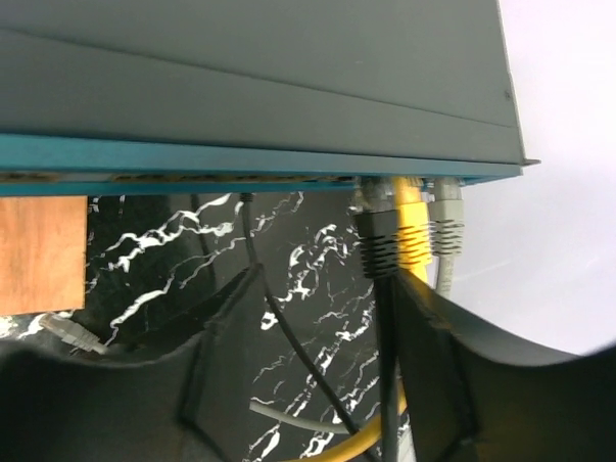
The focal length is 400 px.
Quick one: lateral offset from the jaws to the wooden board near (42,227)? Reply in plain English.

The left/right gap between the gripper fingers and the wooden board near (42,227) measures 22.0 centimetres to the left.

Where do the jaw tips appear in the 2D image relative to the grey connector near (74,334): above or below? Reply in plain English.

The jaw tips appear above the grey connector near (74,334) in the 2D image.

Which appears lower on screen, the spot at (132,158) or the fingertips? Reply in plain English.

In the frame, the fingertips appear lower than the spot at (132,158).

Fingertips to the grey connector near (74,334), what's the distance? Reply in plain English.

From the fingertips, the distance to the grey connector near (74,334) comes to 27.6 centimetres.

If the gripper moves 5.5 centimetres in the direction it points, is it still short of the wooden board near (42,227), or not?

yes

